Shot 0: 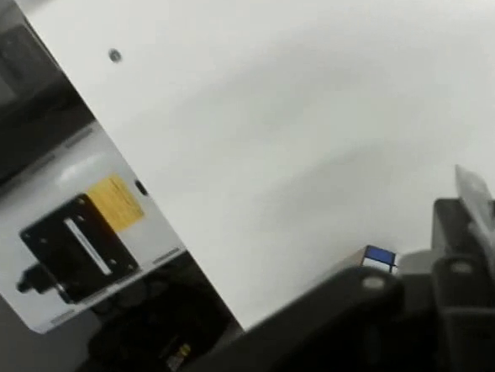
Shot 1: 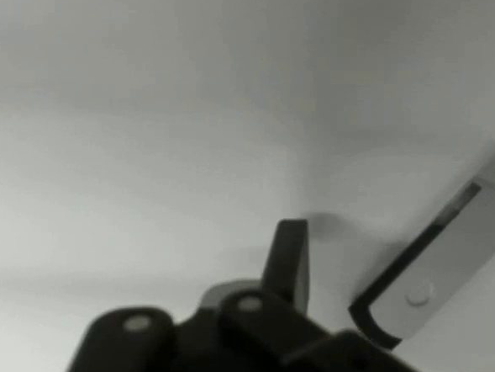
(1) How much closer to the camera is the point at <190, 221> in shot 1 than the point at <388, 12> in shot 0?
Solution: 19.5 cm.
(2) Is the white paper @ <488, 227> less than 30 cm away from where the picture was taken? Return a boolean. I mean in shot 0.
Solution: True
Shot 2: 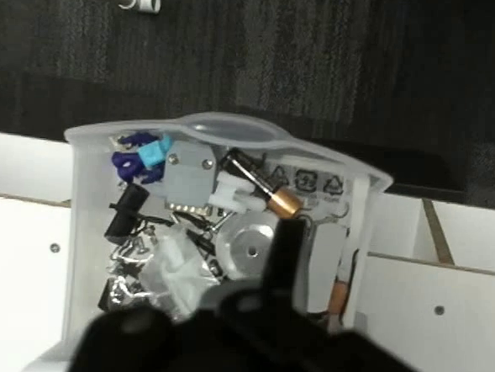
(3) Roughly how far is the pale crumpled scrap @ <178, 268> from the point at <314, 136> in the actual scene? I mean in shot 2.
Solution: 91.9 cm.
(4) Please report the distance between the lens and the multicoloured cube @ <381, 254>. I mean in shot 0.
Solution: 39.9 cm.
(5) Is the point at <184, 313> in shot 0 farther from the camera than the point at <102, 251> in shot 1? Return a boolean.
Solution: True
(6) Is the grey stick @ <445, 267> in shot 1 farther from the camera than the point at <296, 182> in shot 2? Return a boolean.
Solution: False
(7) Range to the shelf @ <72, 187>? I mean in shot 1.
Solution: 15.3 cm.
